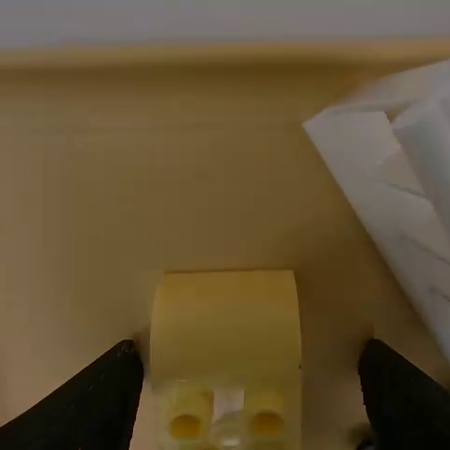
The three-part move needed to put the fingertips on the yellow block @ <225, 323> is 0.5 centimetres to the left, 1.9 centimetres up and 0.8 centimetres back.
